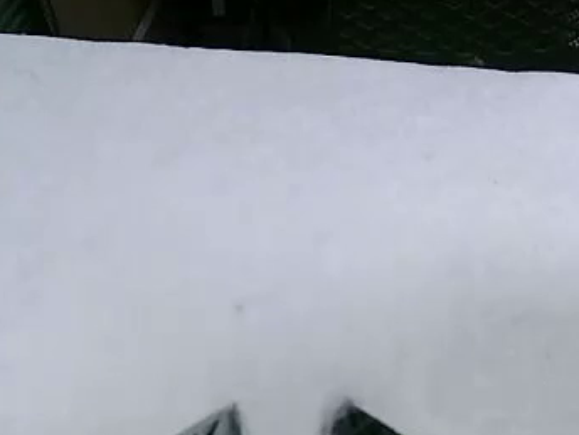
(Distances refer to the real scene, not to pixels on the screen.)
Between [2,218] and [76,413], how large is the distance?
3.61 inches

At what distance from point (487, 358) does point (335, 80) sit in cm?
14.6

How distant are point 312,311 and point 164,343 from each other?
0.168ft

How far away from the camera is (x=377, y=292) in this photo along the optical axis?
26.5 cm

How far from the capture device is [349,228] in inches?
11.19

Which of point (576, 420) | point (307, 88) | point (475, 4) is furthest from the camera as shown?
point (475, 4)

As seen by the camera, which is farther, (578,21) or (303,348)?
(578,21)

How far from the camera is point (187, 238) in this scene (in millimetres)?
281

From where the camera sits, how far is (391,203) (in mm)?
292

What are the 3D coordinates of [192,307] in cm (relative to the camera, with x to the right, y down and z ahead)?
(-3.3, 3.1, 26.1)

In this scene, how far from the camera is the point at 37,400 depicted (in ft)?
0.779

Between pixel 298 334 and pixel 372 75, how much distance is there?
0.138m

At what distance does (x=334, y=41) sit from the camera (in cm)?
62.1

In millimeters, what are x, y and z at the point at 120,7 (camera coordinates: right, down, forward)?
(-216, -266, 993)

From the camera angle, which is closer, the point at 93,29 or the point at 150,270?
the point at 150,270

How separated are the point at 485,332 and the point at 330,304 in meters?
0.052

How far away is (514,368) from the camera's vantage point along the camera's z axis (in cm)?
24.6

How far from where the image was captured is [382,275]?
270 millimetres

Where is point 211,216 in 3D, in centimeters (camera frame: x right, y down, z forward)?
(-2.9, 0.0, 28.8)

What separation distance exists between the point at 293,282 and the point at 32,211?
0.344ft

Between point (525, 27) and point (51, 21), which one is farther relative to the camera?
point (51, 21)

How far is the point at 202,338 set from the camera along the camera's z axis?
25.3cm

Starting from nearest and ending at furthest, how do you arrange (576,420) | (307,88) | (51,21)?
1. (576,420)
2. (307,88)
3. (51,21)
